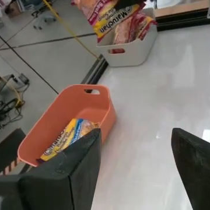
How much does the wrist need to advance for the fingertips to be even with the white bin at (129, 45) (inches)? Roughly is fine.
17 inches

